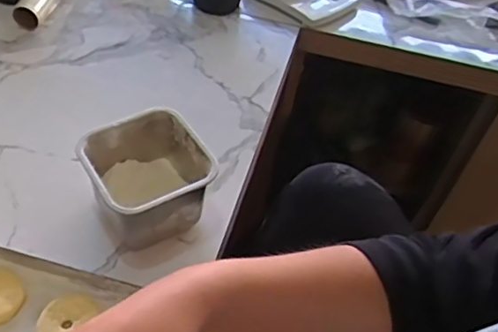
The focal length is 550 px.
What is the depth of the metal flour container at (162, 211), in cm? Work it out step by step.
Edges: (129, 116), (178, 235)
Actual size: about 13.8 cm
Apparent size = sqrt((178 - 129)^2 + (235 - 116)^2) = 129 px
Distance from the camera = focal length * actual size / apparent size = 550 * 13.8 / 129 = 58.8 cm
